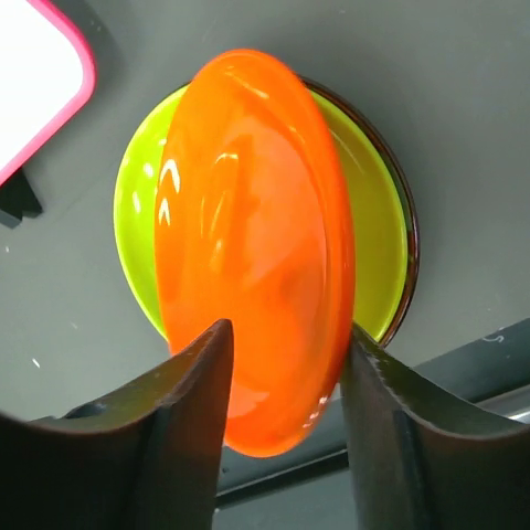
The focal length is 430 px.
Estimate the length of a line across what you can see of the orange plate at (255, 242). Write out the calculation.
Real size ≈ 14.3 cm
Opposite edges: (254, 51), (254, 455)
Apparent size = 455 − 51 = 404 px
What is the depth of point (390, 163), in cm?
16.7
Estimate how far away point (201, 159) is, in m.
0.182
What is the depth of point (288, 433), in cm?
14.9
